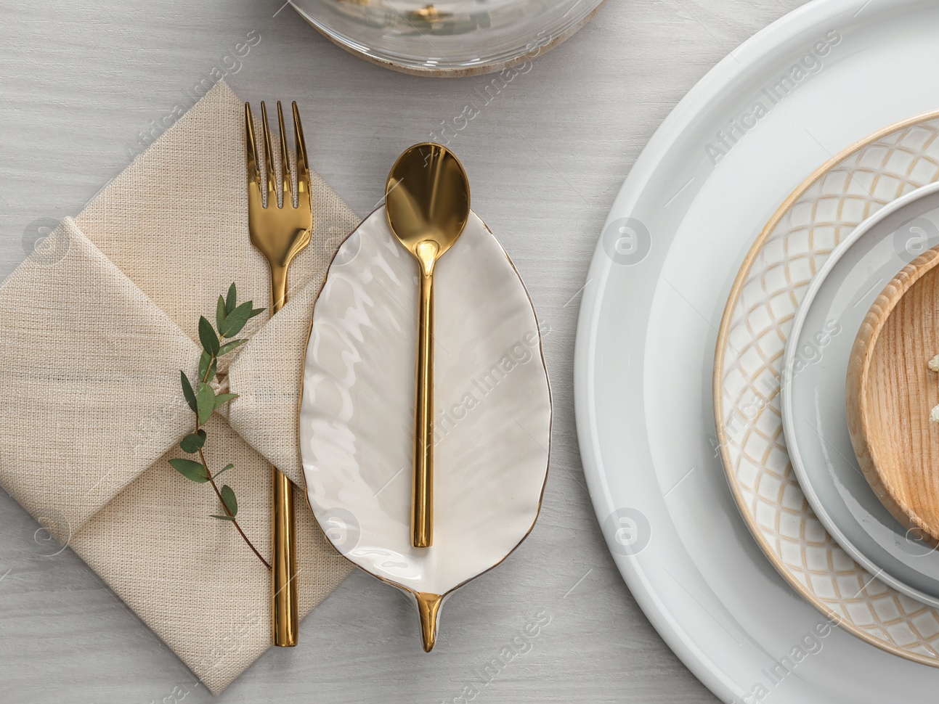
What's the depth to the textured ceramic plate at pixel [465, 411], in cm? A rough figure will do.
31 cm
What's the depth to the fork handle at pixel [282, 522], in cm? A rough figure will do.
31 cm
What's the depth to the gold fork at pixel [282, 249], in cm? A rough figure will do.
31 cm
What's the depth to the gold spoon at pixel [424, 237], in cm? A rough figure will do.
31 cm
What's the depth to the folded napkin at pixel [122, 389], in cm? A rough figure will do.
31 cm
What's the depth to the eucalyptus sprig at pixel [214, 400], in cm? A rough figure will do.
29 cm
